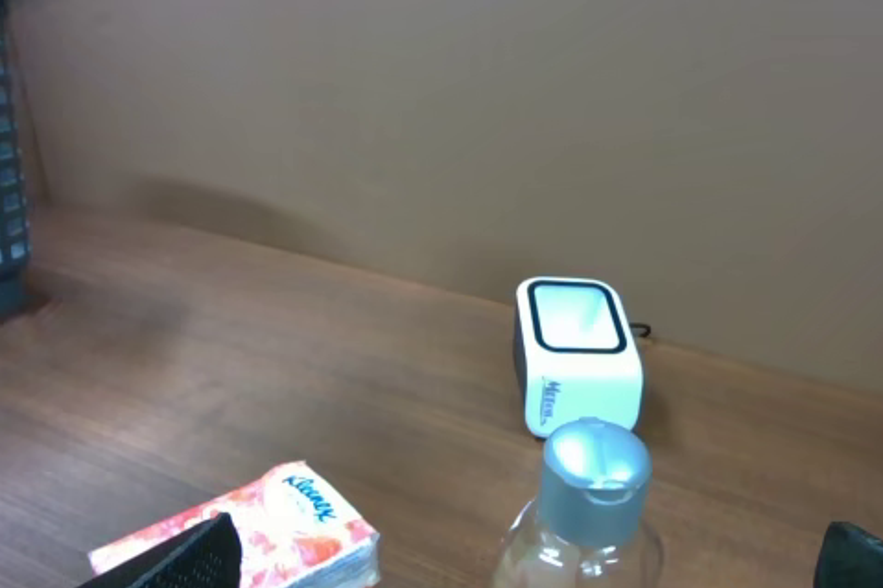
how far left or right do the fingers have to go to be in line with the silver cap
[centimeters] right: 1.9
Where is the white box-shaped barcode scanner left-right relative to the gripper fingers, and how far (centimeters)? right: 3.4
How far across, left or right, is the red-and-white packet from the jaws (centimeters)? left: 7.4
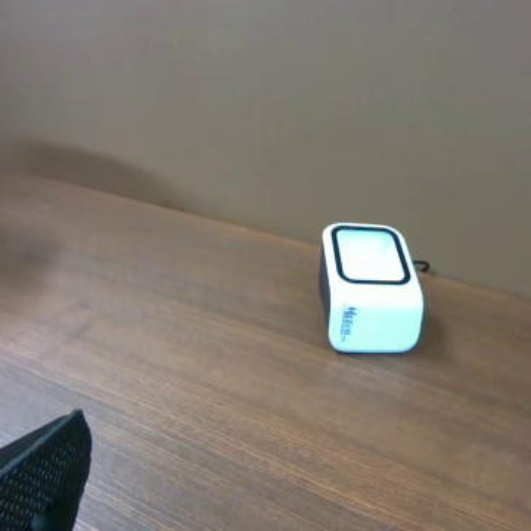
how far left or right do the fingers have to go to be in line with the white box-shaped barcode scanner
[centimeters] right: 4.4
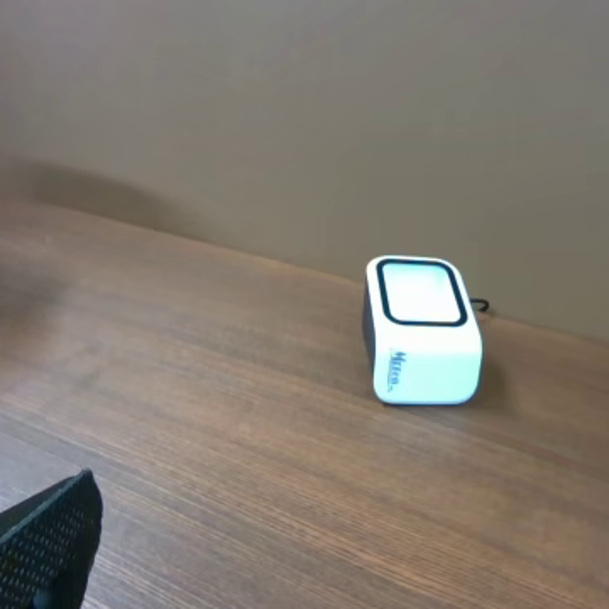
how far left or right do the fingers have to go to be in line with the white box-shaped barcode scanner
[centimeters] right: 4.4
